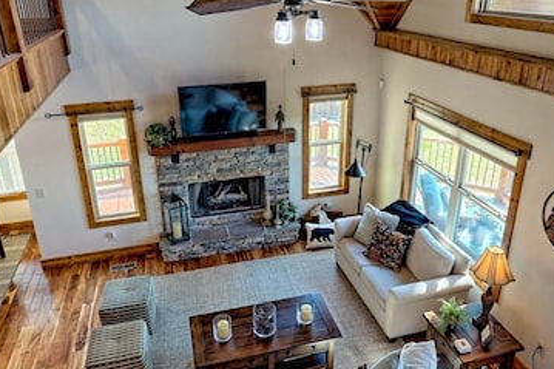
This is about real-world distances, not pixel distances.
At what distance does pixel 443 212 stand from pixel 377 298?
1.47 m

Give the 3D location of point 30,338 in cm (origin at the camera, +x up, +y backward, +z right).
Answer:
(-166, -504, -268)

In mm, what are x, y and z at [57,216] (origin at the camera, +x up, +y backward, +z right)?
(-417, -6094, -2938)

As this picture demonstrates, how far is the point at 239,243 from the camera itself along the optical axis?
21.0ft

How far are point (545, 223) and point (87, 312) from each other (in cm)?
493

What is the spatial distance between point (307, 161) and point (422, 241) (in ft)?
7.38

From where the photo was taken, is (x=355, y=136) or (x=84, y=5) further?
(x=355, y=136)

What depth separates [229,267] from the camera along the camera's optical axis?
612cm

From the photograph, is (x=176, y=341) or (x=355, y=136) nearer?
(x=176, y=341)

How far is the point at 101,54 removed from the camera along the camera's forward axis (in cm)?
544

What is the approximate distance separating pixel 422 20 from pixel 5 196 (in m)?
6.49

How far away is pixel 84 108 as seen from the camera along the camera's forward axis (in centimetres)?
563

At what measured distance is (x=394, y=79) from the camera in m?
6.15

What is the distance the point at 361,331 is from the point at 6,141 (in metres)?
3.82

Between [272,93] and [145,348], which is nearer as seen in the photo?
[145,348]

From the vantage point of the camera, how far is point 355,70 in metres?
6.33

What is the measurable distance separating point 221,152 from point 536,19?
3969mm

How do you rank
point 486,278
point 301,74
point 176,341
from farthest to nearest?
1. point 301,74
2. point 176,341
3. point 486,278

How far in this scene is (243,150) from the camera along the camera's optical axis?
6.27 meters

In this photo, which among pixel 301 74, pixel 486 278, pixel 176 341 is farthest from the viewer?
pixel 301 74

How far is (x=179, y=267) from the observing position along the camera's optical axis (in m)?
6.19

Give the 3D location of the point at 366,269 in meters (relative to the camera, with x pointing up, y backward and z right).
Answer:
(-0.94, -5.14, 1.01)

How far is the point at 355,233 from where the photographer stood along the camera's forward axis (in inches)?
224
